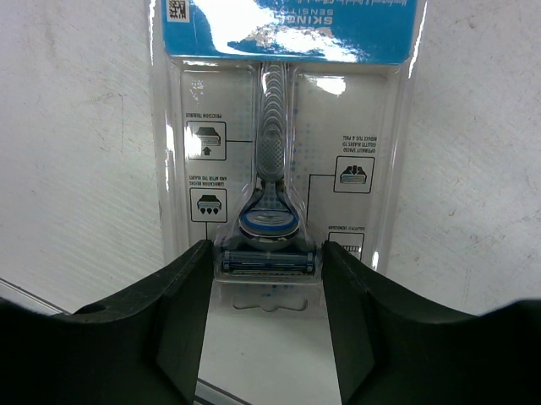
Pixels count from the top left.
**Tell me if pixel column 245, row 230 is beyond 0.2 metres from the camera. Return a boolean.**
False

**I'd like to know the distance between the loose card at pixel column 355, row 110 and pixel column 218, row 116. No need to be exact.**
0.05 metres

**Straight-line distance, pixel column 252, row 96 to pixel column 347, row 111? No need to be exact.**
0.04 metres

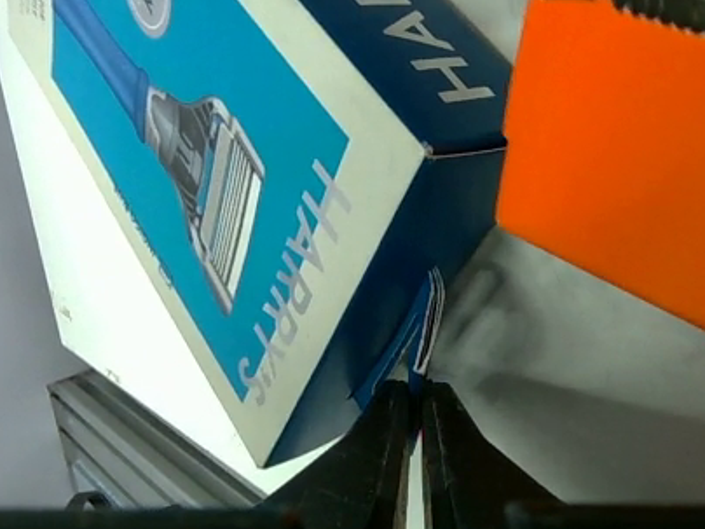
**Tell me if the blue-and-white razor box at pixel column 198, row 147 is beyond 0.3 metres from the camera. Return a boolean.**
False

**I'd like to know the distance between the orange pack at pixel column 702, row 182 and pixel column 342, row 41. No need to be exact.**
0.06 metres

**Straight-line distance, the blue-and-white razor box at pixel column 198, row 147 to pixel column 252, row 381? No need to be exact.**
0.06 metres

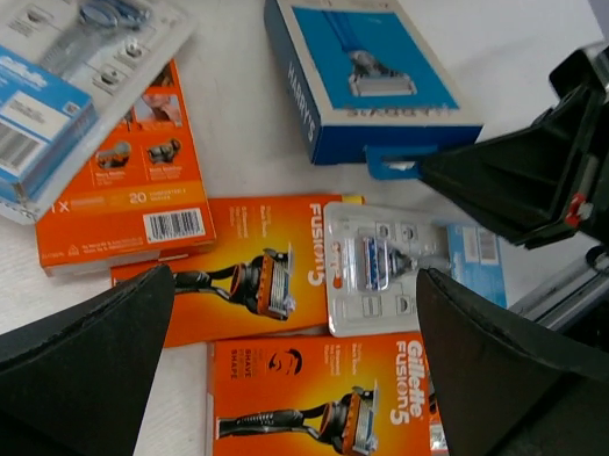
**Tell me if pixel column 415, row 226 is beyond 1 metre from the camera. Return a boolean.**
False

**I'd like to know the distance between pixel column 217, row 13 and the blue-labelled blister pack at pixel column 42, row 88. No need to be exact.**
0.17 metres

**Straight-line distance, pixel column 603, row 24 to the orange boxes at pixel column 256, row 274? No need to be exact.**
0.67 metres

